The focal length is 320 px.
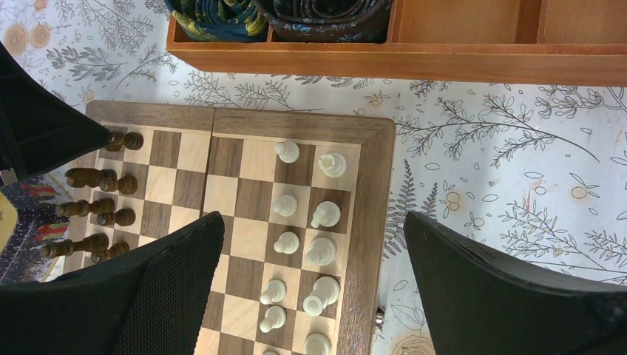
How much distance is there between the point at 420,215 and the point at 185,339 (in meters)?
0.101

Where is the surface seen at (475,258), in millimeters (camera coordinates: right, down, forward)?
(44, 21, 88)

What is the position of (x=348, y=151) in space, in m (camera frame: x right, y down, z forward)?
(0.023, -0.021, 0.229)

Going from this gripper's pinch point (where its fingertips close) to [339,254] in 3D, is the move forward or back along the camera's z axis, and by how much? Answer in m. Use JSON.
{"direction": "forward", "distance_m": 0.078}

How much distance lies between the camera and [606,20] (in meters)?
0.207

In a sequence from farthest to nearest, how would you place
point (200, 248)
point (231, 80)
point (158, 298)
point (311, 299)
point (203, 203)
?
point (231, 80) → point (203, 203) → point (311, 299) → point (200, 248) → point (158, 298)

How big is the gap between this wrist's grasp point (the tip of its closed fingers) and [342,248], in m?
0.085

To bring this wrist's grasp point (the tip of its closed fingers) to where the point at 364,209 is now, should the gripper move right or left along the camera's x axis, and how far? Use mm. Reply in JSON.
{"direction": "right", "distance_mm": 34}

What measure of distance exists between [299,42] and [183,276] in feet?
0.561

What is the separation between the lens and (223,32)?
0.724 feet

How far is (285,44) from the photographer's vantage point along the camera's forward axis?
0.720ft

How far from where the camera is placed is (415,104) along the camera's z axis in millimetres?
241

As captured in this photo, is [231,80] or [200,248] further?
[231,80]

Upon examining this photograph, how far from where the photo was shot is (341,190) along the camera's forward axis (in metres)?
0.228

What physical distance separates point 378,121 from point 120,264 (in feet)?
0.593

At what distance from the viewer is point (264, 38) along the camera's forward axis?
232 mm

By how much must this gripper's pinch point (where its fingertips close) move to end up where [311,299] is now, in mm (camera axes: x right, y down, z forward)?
(-2, 54, 44)

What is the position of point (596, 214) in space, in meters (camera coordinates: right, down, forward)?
(0.183, 0.022, 0.207)

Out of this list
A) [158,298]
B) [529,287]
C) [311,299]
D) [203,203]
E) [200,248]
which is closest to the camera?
[529,287]

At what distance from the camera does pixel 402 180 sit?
0.242 metres

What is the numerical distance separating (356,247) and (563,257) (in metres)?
0.137

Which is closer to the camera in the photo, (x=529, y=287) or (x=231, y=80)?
(x=529, y=287)

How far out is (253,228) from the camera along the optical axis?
0.805ft

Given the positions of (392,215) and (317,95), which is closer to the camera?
(392,215)

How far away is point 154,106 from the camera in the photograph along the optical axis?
0.277m

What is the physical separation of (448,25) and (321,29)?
0.351 feet

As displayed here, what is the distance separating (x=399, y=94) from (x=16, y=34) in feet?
1.436
